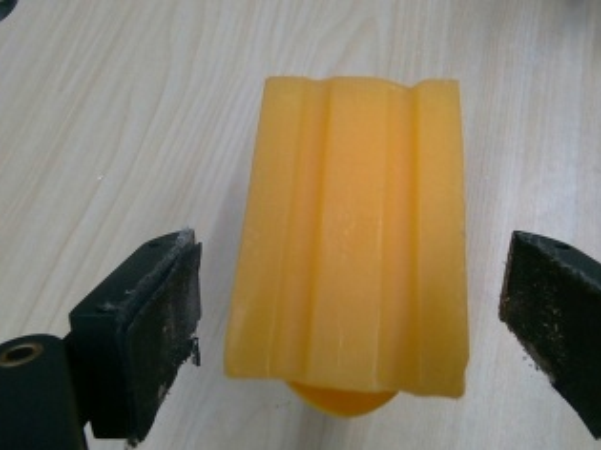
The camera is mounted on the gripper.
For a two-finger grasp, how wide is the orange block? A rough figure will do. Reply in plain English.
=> About 7 cm across.
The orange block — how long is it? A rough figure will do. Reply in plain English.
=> 12 cm end to end.
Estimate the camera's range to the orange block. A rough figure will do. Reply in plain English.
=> That's 13 cm.
